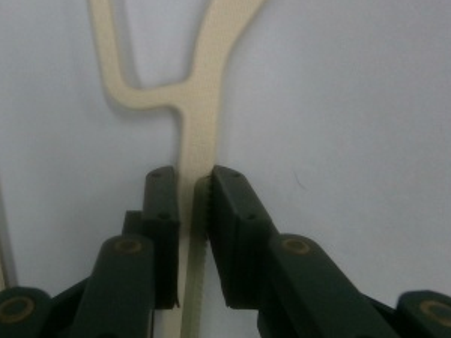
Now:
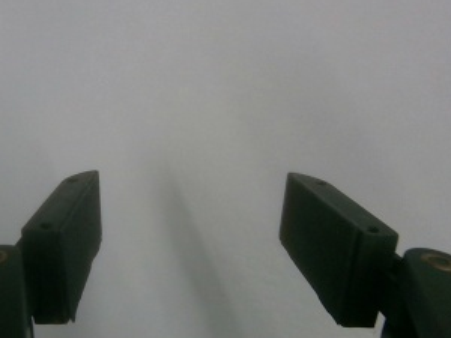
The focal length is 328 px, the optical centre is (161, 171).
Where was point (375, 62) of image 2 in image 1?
out of view
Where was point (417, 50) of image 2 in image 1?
out of view
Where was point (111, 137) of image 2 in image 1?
[3, 61]
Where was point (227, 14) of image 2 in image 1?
out of view
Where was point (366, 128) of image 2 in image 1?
[445, 61]
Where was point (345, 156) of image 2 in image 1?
[392, 112]
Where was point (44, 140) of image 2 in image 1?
out of view
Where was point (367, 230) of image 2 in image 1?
on the gripper
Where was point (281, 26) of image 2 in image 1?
out of view
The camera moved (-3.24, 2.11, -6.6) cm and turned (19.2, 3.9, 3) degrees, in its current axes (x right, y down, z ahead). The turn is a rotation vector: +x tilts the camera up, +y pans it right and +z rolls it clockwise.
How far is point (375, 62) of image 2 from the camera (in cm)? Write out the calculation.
Same point in image 1: out of view, so can't triangulate
Estimated depth ≈ 18.8 cm
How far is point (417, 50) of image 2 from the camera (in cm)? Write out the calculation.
Same point in image 1: out of view, so can't triangulate
Estimated depth ≈ 19.2 cm
